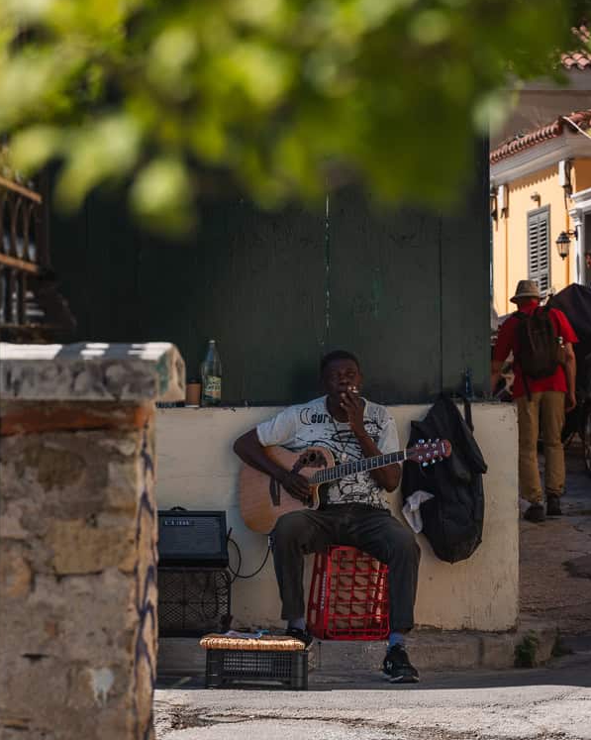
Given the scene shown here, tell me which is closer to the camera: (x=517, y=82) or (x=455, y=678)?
(x=517, y=82)

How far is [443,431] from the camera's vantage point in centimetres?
1613

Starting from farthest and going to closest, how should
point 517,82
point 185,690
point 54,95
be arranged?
point 185,690 > point 517,82 > point 54,95

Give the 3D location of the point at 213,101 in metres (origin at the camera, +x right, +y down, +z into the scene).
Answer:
(-0.08, -0.25, 2.88)

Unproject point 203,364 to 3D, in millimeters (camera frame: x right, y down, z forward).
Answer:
(-496, -32, 16515)

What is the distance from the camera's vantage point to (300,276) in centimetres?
1663

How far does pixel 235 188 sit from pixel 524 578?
4.72 meters

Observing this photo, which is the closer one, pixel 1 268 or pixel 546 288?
pixel 1 268

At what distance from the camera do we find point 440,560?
53.5 ft

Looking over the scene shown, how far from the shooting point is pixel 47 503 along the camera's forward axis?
7.31 meters

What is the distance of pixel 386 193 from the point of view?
9.24 feet

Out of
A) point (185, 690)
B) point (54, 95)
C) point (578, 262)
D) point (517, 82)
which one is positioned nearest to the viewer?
point (54, 95)

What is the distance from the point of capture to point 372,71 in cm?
287

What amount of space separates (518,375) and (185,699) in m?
9.73

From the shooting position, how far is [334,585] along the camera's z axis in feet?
50.9

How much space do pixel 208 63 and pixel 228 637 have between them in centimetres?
1176

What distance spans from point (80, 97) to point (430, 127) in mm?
1677

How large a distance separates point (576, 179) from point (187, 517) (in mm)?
31897

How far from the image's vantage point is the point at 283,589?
49.8ft

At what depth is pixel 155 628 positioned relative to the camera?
7998mm

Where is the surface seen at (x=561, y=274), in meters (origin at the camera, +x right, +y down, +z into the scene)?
(4.31, -1.54, 49.70)

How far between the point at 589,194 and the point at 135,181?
30683 millimetres

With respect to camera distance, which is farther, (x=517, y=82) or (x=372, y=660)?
(x=372, y=660)
